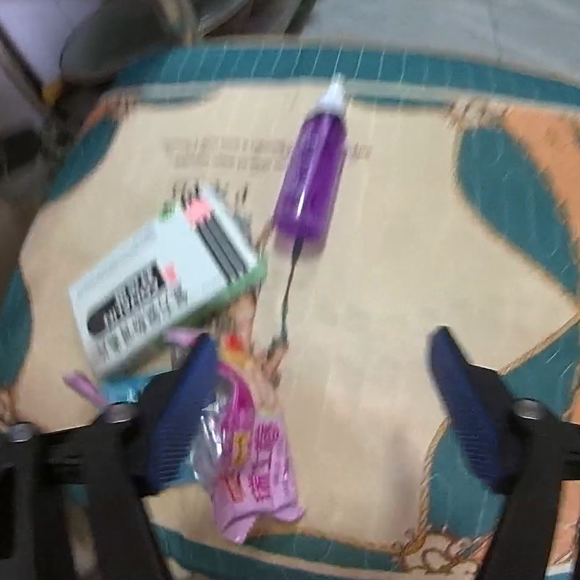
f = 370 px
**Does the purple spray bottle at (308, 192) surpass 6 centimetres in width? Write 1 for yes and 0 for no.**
0

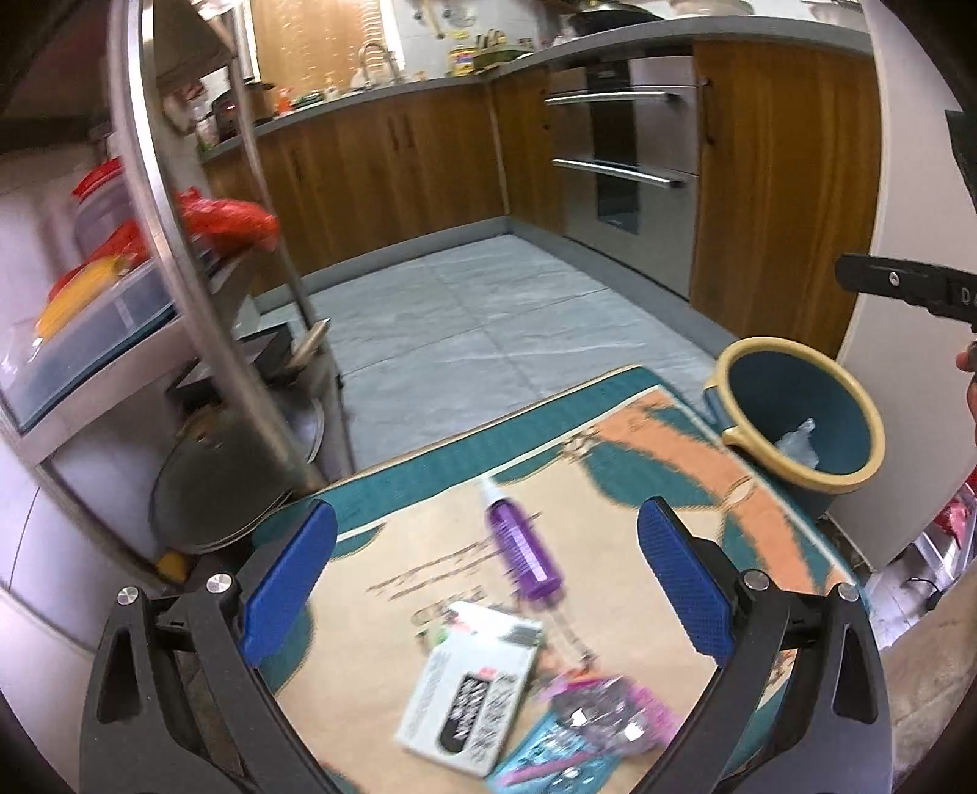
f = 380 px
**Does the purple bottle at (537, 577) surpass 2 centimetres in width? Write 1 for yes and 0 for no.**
1

